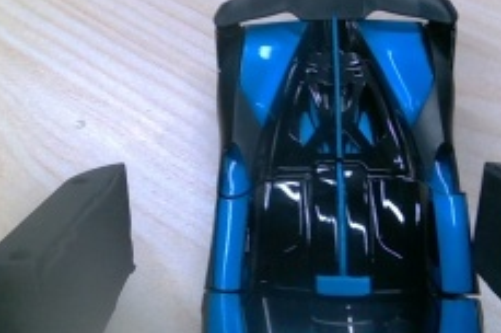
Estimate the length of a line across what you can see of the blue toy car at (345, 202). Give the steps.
Physical size ~ 4.8 cm
Edge pixels: (217, 202), (464, 202)
Apparent size = 464 - 217 = 247 px
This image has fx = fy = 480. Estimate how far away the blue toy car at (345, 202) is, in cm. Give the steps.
Distance = focal length * physical size / apparent size = 480 * 4.8 / 247 = 9.3 cm
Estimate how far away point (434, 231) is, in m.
0.090
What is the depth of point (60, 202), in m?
0.080
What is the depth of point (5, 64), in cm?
17.7
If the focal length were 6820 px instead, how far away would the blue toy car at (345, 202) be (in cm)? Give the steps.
Distance = focal length * physical size / apparent size = 6820 * 4.8 / 247 = 132.5 cm
